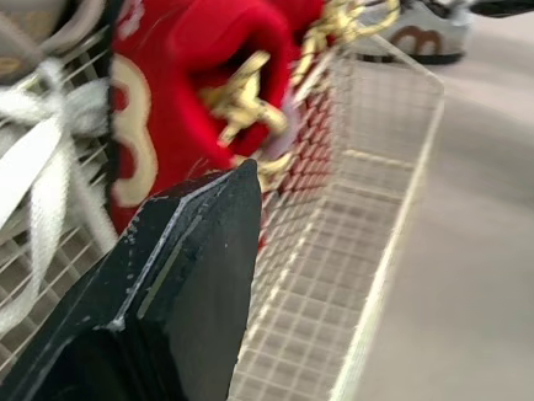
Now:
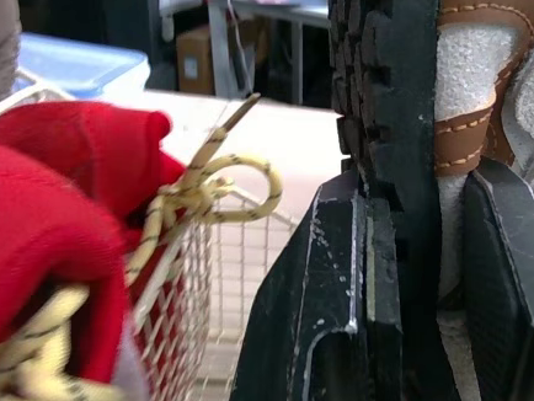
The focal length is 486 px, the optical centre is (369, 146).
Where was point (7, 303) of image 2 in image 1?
[231, 46]
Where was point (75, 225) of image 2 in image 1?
[264, 11]
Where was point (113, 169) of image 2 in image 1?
out of view
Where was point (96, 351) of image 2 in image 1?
[272, 93]
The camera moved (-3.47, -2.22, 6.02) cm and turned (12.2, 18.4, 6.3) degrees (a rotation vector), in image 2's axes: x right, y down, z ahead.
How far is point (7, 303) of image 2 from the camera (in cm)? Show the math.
In image 1: (231, 46)
Lens distortion: too large to triangulate
Estimated depth: about 9.1 cm
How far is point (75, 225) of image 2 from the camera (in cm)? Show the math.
In image 1: (264, 11)
Lens distortion: too large to triangulate
Estimated depth: about 10.1 cm
